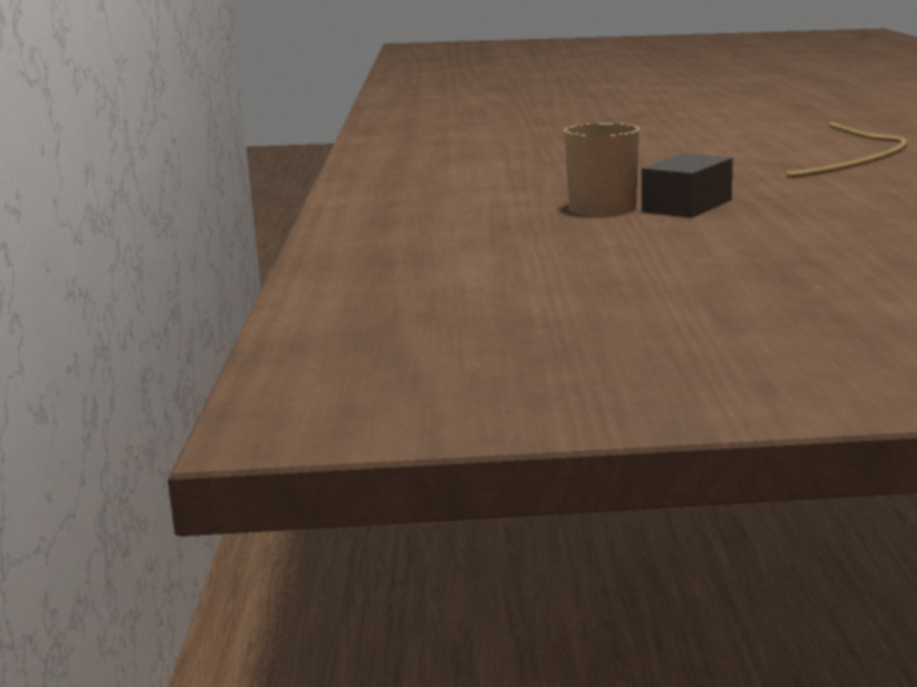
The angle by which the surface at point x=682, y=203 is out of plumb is 0 deg.
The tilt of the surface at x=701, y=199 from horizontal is 90 deg.
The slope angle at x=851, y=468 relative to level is 90 deg.
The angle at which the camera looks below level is 19 deg.
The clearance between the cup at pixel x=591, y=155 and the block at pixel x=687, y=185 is 0.6 centimeters.
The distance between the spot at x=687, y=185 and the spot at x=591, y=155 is 7.6 centimeters.
